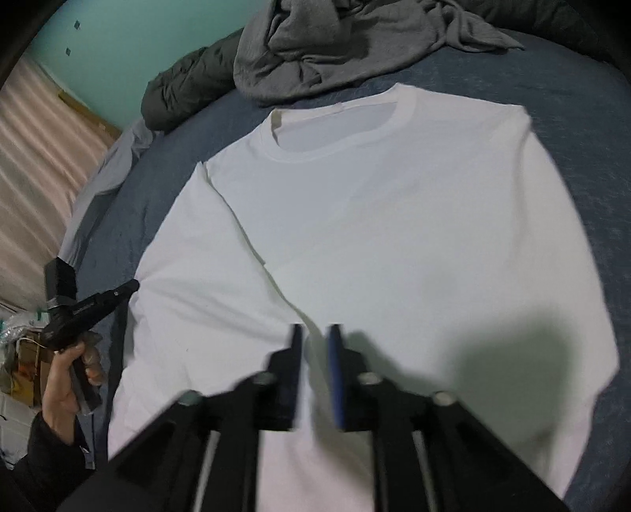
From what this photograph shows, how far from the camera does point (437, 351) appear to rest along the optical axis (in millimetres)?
109

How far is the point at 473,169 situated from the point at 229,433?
199 millimetres

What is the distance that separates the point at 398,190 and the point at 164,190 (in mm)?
467

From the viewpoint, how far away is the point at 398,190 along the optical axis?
0.160 meters

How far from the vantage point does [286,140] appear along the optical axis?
263 millimetres

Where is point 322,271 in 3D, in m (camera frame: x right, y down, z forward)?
(0.005, 0.001, 0.160)

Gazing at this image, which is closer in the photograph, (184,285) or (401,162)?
(401,162)

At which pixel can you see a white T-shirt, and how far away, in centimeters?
(394, 244), 14.4 centimeters

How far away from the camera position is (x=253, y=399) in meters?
0.069

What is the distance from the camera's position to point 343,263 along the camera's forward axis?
15.6cm

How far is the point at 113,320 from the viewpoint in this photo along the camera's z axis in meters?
0.311

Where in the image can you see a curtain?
(36, 173)

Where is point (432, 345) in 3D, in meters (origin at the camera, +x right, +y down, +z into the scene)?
(0.061, 0.040, 0.112)

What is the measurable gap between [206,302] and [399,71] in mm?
403

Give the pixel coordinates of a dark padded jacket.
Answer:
(178, 91)

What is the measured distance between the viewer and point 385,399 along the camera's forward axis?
0.227 feet

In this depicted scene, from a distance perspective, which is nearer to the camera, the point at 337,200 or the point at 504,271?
the point at 504,271

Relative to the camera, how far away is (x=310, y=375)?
5.20 inches

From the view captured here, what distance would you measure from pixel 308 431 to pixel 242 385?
0.070 meters

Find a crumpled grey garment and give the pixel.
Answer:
[335,43]

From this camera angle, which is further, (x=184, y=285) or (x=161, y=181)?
(x=161, y=181)
